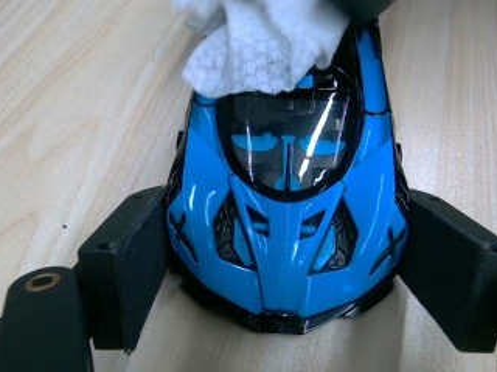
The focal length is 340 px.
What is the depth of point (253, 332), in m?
0.097
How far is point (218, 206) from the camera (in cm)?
7.7
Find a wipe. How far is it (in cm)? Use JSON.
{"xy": [274, 37], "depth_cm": 7.3}
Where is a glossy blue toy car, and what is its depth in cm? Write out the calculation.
Position in the image: (288, 197)
Edge pixels: (166, 209), (400, 166)
Apparent size = sqrt((400 - 166)^2 + (209 - 166)^2) = 238 px
Actual size: about 5.7 cm
Depth = focal length * actual size / apparent size = 340 * 5.7 / 238 = 8.1 cm
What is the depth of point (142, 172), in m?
0.121
